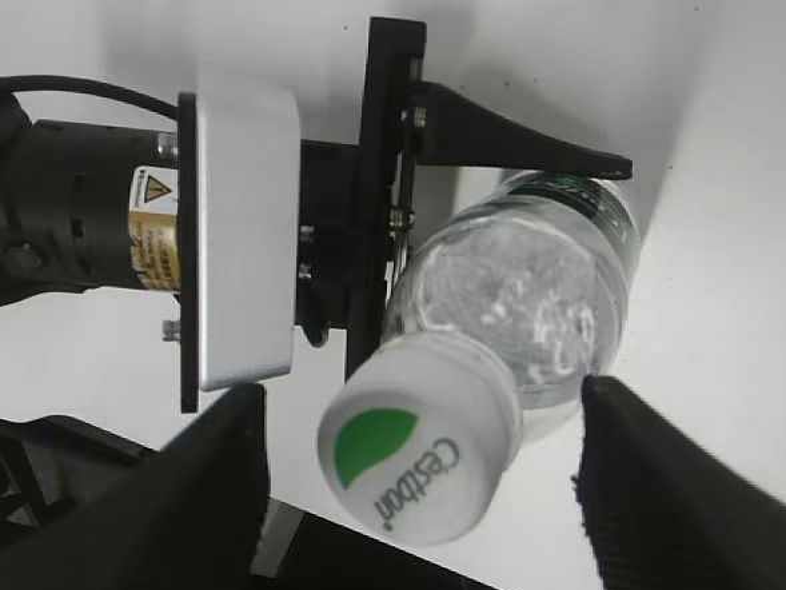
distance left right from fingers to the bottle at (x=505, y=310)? Around 1.9 centimeters right.
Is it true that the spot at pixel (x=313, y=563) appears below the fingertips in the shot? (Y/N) Y.
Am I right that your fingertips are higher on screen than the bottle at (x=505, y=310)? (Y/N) N.
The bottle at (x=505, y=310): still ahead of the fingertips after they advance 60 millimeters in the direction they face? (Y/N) N.
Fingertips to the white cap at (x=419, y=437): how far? About 1.8 centimeters.
